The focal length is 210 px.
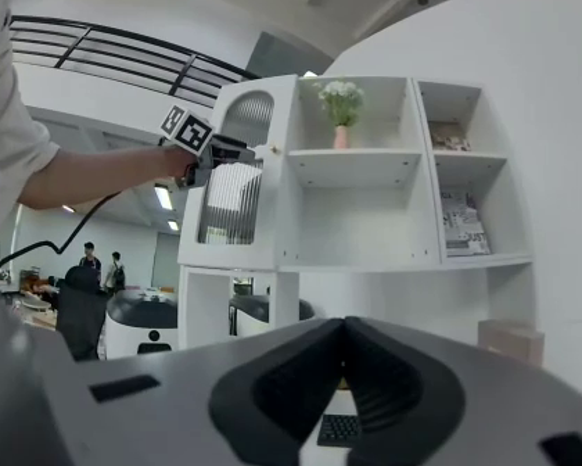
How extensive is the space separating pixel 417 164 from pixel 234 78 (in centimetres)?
282.1

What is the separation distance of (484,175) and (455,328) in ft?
2.025

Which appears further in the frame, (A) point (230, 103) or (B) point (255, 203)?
(A) point (230, 103)

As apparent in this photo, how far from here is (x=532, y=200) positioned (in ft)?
1.070

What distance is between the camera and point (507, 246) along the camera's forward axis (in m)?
0.403

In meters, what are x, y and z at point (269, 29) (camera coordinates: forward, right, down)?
(2.624, -0.569, -3.292)

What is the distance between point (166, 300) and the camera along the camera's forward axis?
3.485 ft

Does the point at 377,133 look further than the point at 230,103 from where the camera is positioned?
Yes

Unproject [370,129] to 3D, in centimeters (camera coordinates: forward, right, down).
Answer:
(75.8, 31.7, -43.2)

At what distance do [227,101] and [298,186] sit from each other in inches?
15.68

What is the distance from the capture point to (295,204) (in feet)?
2.251

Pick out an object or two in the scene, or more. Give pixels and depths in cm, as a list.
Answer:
- door (236, 194): 58.3 cm

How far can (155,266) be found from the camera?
5400mm

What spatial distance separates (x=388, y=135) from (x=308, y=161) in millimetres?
417

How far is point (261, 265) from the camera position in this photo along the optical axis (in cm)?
51.5

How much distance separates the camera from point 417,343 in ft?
0.235

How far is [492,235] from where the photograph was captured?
1.555 ft
